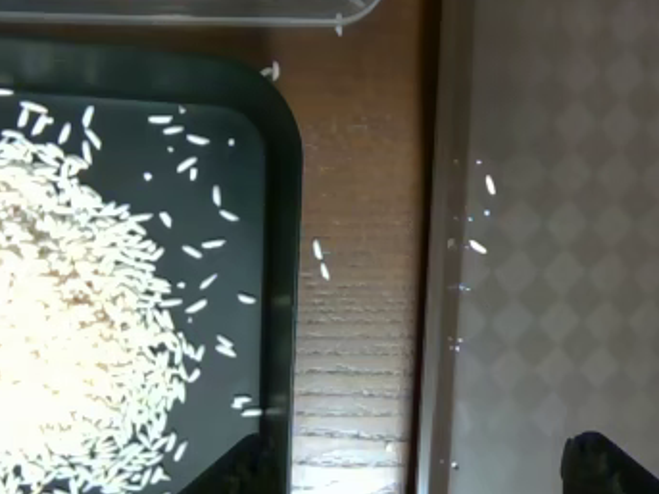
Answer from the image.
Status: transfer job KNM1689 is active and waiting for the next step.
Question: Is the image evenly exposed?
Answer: No, the left side is overexposed by bright light while other areas are much darker.

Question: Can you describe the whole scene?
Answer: A dark tray on the left holds a large pile of white, rice-like grains, and a gray-brown metal tray with a diamond pattern sits on the right. Between them is a strip of brown wooden surface with a few stray grains on it. Part of a clear container shows at the top left, and dark gripper tips are visible along the bottom.

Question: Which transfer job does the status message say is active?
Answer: The active transfer job is KNM1689.

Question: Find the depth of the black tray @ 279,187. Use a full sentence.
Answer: Measured from the camera, the black tray @ 279,187 is 205 mm away.

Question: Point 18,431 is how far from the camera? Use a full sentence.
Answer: From the viewpoint of this photo, point 18,431 is 208 mm away.

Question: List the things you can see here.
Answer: Dark tray, white rice-like grains, diamond-patterned metal tray, wooden surface, clear container edge, dark gripper tips

